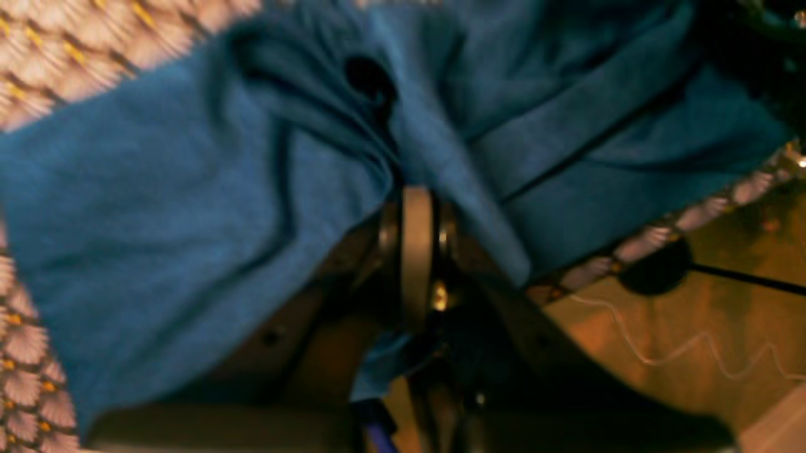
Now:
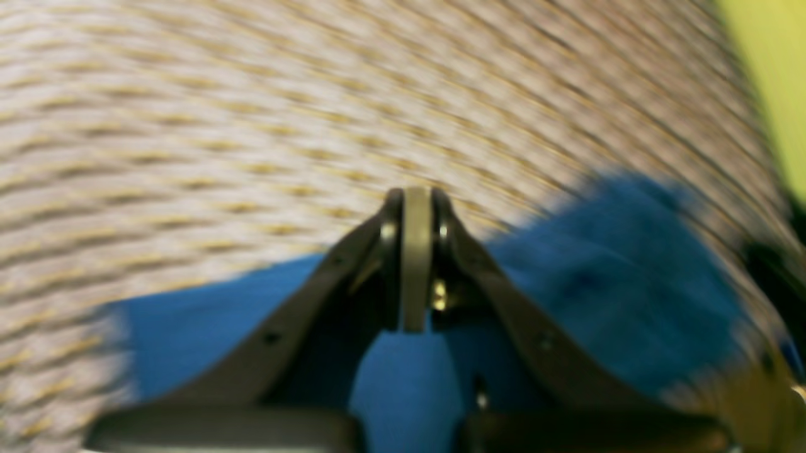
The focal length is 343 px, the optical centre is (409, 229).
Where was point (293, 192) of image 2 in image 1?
out of view
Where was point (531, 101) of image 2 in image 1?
out of view
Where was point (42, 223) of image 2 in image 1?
out of view
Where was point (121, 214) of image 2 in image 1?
out of view
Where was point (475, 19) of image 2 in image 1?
out of view
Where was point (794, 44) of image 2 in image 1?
out of view
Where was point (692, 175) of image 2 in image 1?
out of view
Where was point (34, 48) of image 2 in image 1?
out of view
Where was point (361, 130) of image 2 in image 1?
out of view
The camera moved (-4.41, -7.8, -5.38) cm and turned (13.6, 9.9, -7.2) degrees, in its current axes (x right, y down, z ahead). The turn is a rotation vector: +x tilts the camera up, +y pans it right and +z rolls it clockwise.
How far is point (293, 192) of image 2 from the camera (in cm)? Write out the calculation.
Match in image 1: out of view, so can't triangulate
Estimated depth ≈ 21.5 cm
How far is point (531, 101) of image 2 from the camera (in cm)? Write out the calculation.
Match in image 1: out of view, so can't triangulate
Estimated depth ≈ 27.1 cm
